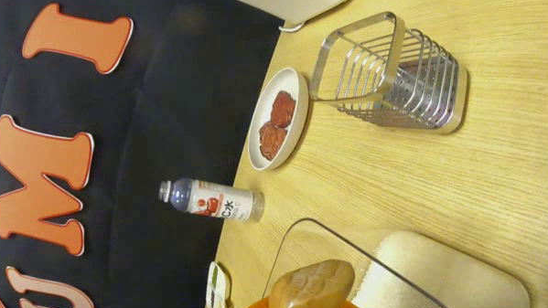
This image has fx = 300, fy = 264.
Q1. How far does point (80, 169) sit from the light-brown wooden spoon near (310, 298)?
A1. 732 millimetres.

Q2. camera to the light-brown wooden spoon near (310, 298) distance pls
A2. 89 millimetres.

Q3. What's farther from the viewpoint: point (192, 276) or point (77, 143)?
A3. Point (192, 276).

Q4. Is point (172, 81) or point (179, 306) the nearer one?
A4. Point (172, 81).

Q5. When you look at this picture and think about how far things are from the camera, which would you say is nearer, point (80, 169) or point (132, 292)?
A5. Point (80, 169).

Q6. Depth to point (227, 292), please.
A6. 606 millimetres.

